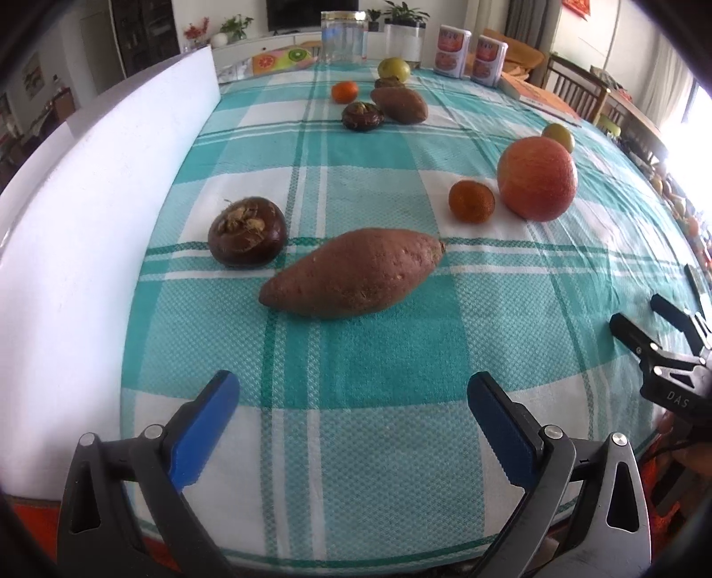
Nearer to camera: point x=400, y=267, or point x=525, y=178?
point x=400, y=267
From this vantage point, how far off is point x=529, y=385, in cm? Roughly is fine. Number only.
12
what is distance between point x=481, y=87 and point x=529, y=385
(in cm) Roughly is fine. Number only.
56
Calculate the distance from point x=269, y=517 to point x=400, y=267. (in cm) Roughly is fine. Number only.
13
